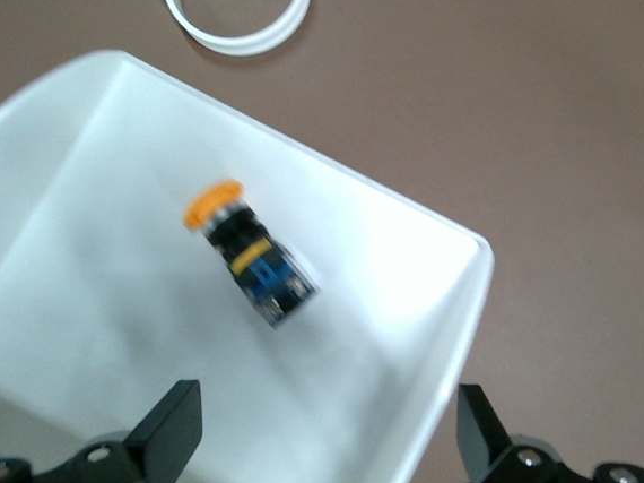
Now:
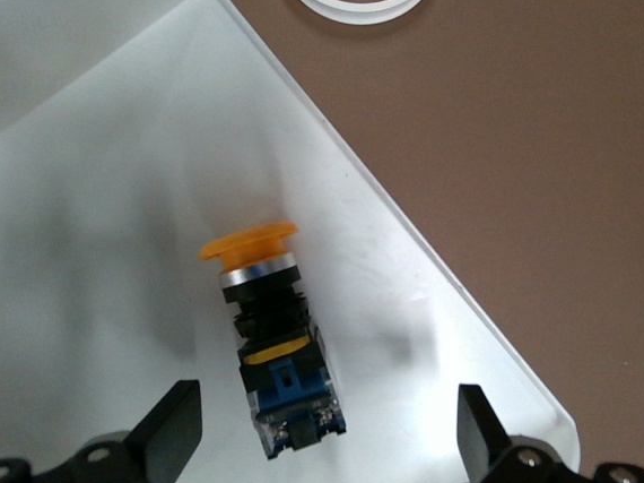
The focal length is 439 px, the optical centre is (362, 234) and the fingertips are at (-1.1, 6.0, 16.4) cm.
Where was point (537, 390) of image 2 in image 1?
[455, 231]
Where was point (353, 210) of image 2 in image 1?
[279, 162]
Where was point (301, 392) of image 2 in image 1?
[277, 278]
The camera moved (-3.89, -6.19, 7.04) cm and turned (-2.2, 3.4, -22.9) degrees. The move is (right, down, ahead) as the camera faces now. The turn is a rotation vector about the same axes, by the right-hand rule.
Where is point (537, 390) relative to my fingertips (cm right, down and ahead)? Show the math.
Match in image 1: (455, 231)
Lens distortion: small
Corrected for the turn = (455, 231) rotated by (2.2, -3.4, 22.9) degrees = (426, 246)
Parallax in y = 246 - 390 = -144 px
Pixels from centre = 246 - 234 = 12 px
Depth = (focal length * move down - pixels from centre * move ahead) / parallax = (439 * (-6.19) - 12 * 7.04) / (-144) = (-2717.41 - 84.48) / (-144) = -2801.89 / (-144) = 19.5 cm
Right of the camera = (x - centre x) * depth / focal length = (537 - 362) * 19.5 / 439 = 7.8 cm
Down from the camera = (y - centre y) * depth / focal length = (390 - 234) * 19.5 / 439 = 6.9 cm
From the fingertips = (right, down, depth) - fingertips = (7.8, 6.9, 19.5) - (-1.1, 6.0, 16.4) = (8.9, 0.9, 3.1) cm
Would closing now pinch that exact spot? no
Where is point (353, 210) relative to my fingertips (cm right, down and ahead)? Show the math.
Match in image 1: (279, 162)
Lens distortion: small
Corrected for the turn = (279, 162) rotated by (2.2, -3.4, 22.9) degrees = (290, 112)
Parallax in y = 112 - 210 = -98 px
Pixels from centre = 112 - 234 = -122 px
Depth = (focal length * move down - pixels from centre * move ahead) / parallax = (439 * (-6.19) - (-122) * 7.04) / (-98) = (-2717.41 - (-858.88)) / (-98) = -1858.53 / (-98) = 19.0 cm
Right of the camera = (x - centre x) * depth / focal length = (353 - 362) * 19.0 / 439 = -0.4 cm
Down from the camera = (y - centre y) * depth / focal length = (210 - 234) * 19.0 / 439 = -1.0 cm
From the fingertips = (right, down, depth) - fingertips = (-0.4, -1.0, 19.0) - (-1.1, 6.0, 16.4) = (0.7, -7.0, 2.6) cm
Would closing now pinch that exact spot? no
